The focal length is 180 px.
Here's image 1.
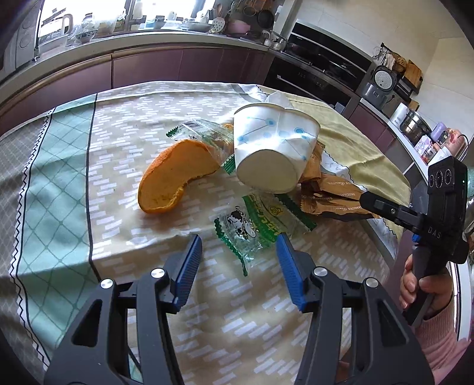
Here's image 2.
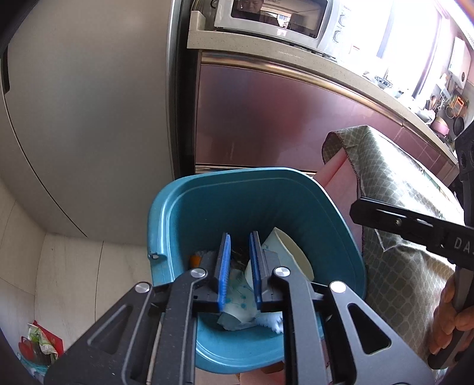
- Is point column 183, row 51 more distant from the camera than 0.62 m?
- Nope.
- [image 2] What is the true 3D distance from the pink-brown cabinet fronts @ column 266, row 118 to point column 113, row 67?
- The direct distance between the pink-brown cabinet fronts @ column 266, row 118 and point column 113, row 67 works out to 0.362 m.
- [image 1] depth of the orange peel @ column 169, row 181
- The camera sees the orange peel @ column 169, row 181 at a depth of 0.134 m.
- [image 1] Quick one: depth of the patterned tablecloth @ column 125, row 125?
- The patterned tablecloth @ column 125, row 125 appears at a camera distance of 0.184 m.
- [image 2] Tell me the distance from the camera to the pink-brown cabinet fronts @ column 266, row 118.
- The pink-brown cabinet fronts @ column 266, row 118 appear at a camera distance of 0.427 m.
